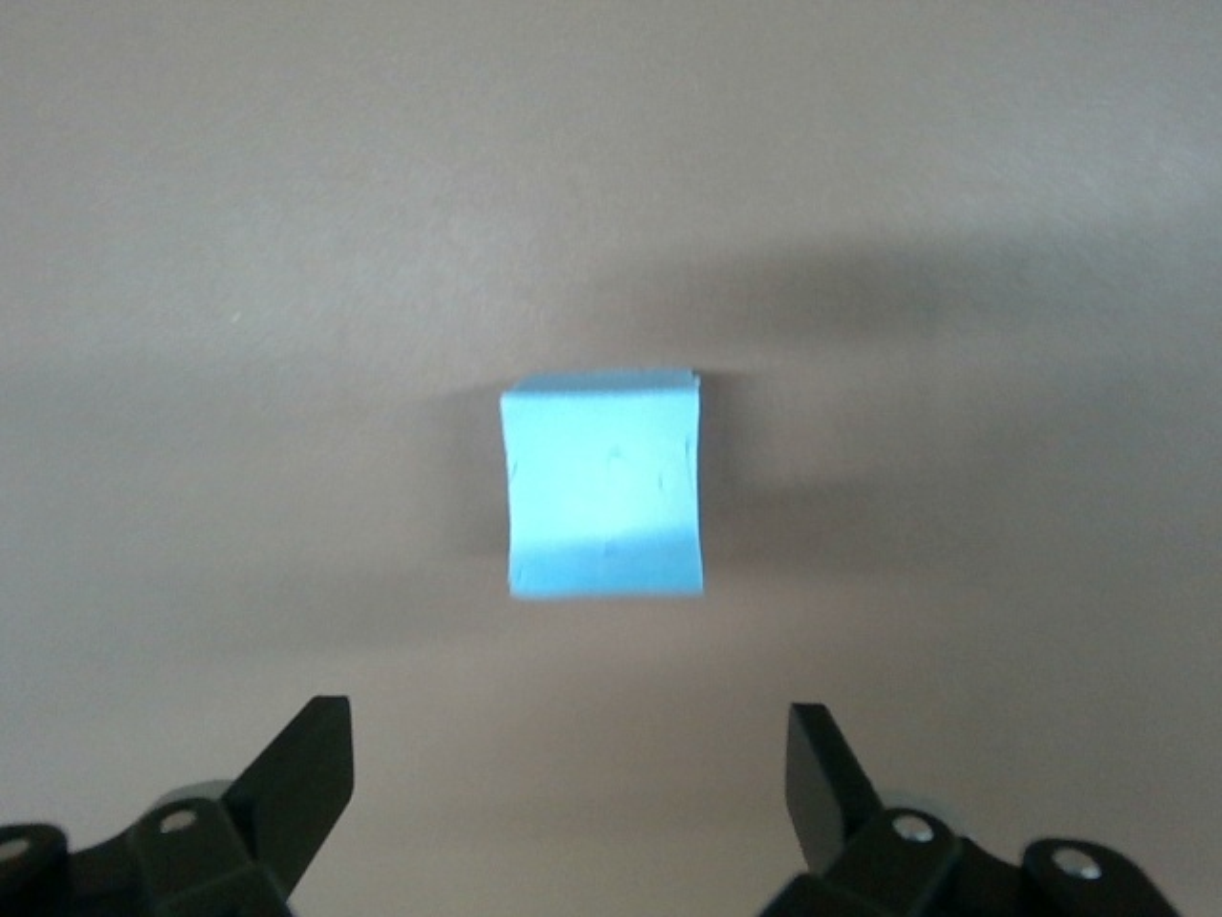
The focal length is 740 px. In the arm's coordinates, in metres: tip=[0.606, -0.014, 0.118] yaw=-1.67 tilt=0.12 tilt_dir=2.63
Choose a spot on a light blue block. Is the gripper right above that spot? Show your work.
Light blue block: at (600, 444)
Going straight down, the gripper lands at: (604, 568)
Gap right in the picture ≈ 0.003 m
Gap up in the picture ≈ 0.057 m
Picture right, in the arm's axes = (cos(yaw), sin(yaw)) = (cos(-1.67), sin(-1.67)) = (-0.099, -0.995)
Picture up, in the arm's axes = (-sin(yaw), cos(yaw)) = (0.995, -0.099)
Move = gap right × picture right + gap up × picture up = 0.003 × (-0.099, -0.995) + 0.057 × (0.995, -0.099) = (0.056, -0.009) m
Goal = tip + move = (0.606, -0.014) + (0.056, -0.009) = (0.662, -0.023) m
Length of the move = √(0.056² + (-0.009)²) = 0.057 m
Lined up (within 0.02 m)? 0.057 ≥ 0.02, so no
